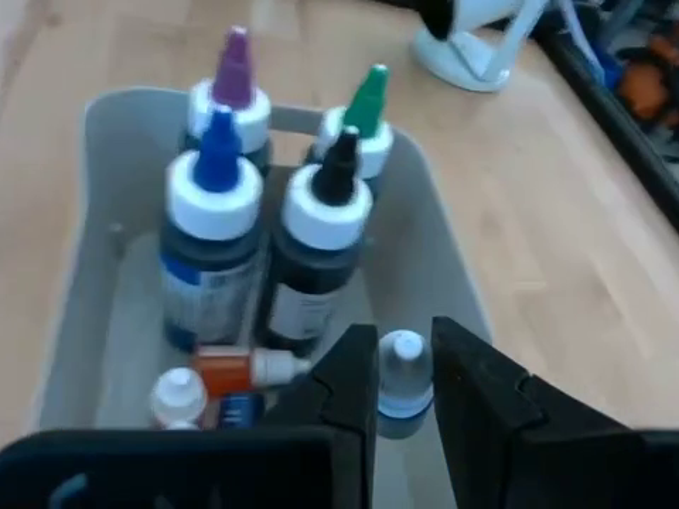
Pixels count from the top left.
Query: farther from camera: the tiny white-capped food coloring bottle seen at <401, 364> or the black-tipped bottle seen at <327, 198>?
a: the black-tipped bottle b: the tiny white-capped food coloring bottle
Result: a: the black-tipped bottle
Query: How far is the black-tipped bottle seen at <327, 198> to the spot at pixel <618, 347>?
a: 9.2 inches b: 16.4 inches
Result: a: 9.2 inches
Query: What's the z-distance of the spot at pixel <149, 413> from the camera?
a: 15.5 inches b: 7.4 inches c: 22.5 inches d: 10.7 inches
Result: b: 7.4 inches
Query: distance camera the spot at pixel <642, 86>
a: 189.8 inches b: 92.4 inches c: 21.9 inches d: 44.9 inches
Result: b: 92.4 inches
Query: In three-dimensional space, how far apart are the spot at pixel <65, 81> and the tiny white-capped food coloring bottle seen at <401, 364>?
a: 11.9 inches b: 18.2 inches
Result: a: 11.9 inches
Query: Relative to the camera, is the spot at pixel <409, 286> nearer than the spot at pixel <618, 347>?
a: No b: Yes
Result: b: Yes
